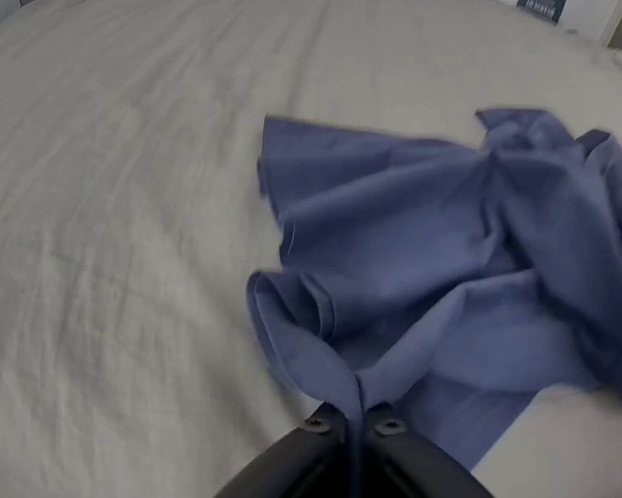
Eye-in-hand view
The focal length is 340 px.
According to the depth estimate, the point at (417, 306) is 16.9 cm from the camera.
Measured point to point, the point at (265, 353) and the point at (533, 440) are 14.8 cm apart.
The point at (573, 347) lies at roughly 15.8 cm from the camera.
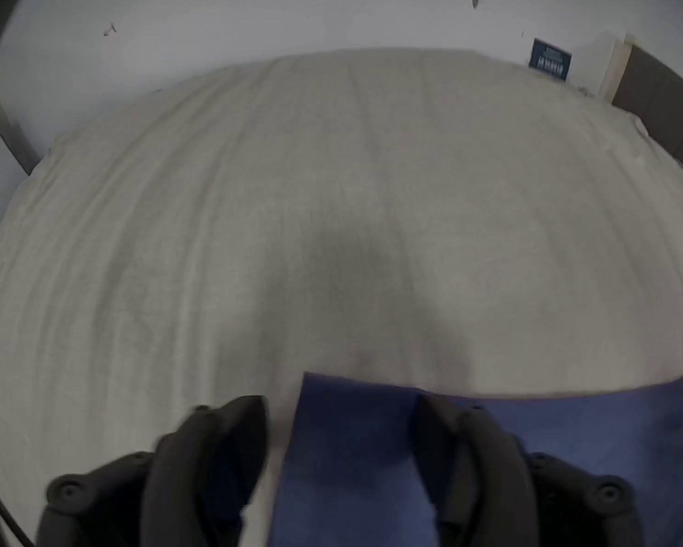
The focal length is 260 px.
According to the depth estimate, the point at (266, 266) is 14.9 cm from the camera.
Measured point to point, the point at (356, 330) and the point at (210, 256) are 10.4 cm apart.
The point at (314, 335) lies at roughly 12.8 cm from the camera.
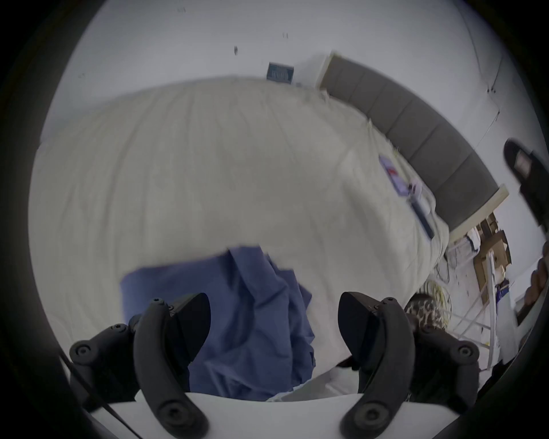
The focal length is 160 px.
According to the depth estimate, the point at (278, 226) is 24.5 cm from the camera.
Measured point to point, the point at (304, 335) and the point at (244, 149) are 34.0 cm apart.
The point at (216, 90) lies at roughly 48.6 cm from the camera.
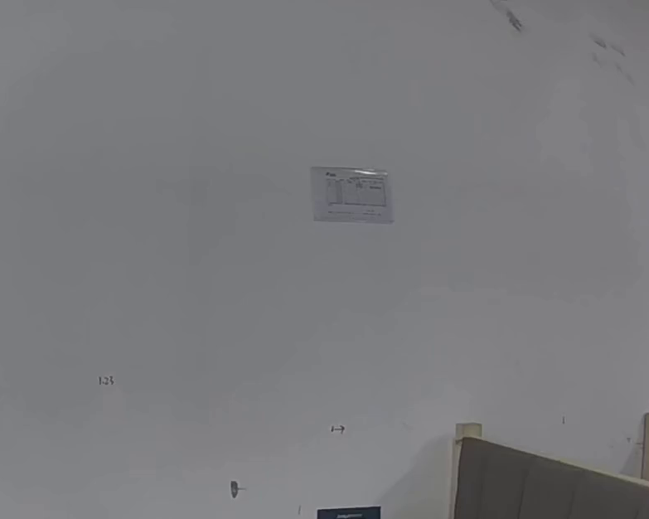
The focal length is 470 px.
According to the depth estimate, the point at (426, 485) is 118.5 cm from the camera.
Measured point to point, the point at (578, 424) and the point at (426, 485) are 56.6 cm apart.
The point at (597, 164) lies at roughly 158.4 cm from the camera.
